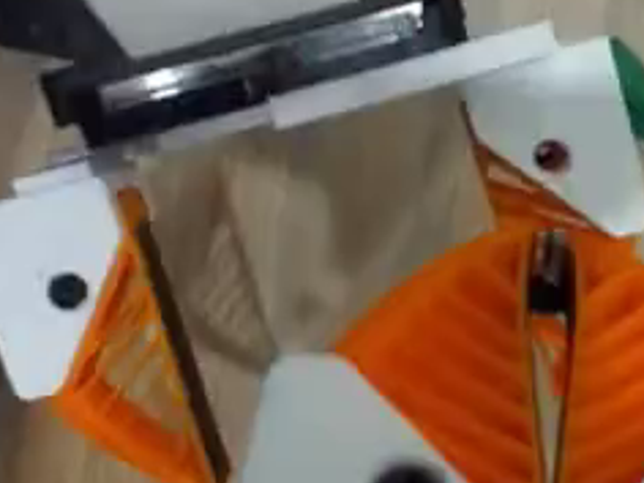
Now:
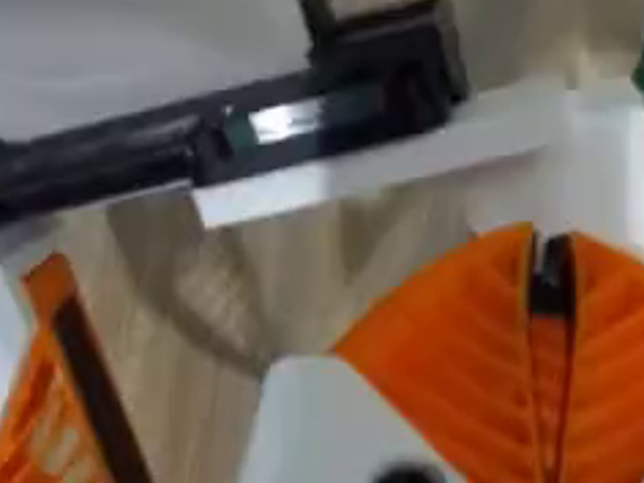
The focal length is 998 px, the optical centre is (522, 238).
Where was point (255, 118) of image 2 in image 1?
[318, 37]
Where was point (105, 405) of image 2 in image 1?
[169, 312]
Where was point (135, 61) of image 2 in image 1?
out of view
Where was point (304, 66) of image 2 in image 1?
out of view
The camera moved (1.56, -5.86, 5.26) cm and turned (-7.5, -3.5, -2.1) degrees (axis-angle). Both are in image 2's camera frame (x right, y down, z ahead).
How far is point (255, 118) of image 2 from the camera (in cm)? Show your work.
Same point in image 1: (318, 37)
Lens distortion: small
Without the rotation = (318, 37) rotated by (7.5, 3.5, 2.1) degrees = (385, -107)
Shift in y = -107 − 118 = -225 px
Pixels from centre = -107 − 238 = -345 px
Depth = (focal length × move down − pixels from centre × move ahead) ÷ shift = (998 × (-5.86) − (-345) × 5.26) ÷ (-225) = (-5848.28 − (-1814.7)) ÷ (-225) = -4033.58 ÷ (-225) = 17.9 cm
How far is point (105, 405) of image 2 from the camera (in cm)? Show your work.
Same point in image 1: (169, 312)
Lens distortion: small
Without the rotation = (169, 312) rotated by (7.5, 3.5, 2.1) degrees = (236, 169)
Shift in y = 169 − 405 = -236 px
Pixels from centre = 169 − 238 = -69 px
Depth = (focal length × move down − pixels from centre × move ahead) ÷ shift = (998 × (-5.86) − (-69) × 5.26) ÷ (-236) = (-5848.28 − (-362.94)) ÷ (-236) = -5485.34 ÷ (-236) = 23.2 cm
